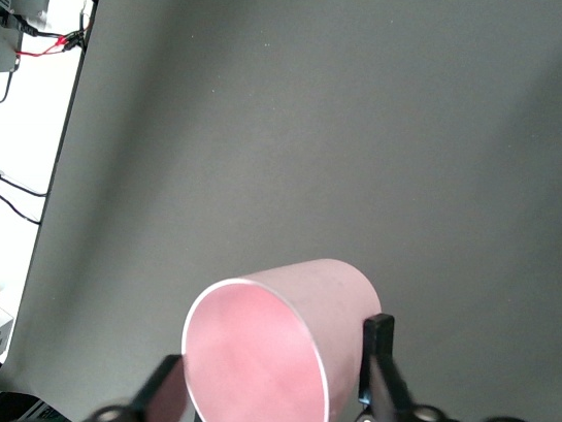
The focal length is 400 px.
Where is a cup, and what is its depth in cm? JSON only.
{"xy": [271, 338], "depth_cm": 20.1}
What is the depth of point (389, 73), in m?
0.494
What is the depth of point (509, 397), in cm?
63.3
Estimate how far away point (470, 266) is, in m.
0.565
